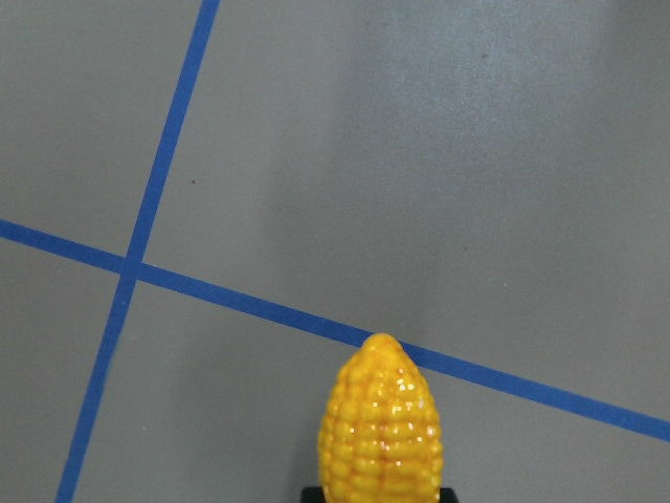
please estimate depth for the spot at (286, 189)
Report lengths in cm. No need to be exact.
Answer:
27 centimetres
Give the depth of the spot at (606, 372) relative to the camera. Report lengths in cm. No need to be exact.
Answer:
25 centimetres
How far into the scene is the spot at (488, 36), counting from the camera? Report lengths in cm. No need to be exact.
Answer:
26 centimetres
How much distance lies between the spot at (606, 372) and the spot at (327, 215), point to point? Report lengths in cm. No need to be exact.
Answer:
17 centimetres
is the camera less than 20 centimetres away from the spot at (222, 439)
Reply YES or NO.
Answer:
NO
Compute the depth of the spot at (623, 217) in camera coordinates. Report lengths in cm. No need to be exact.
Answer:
25 centimetres
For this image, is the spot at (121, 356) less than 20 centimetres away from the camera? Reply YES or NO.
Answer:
NO
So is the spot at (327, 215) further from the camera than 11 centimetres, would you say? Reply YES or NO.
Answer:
YES
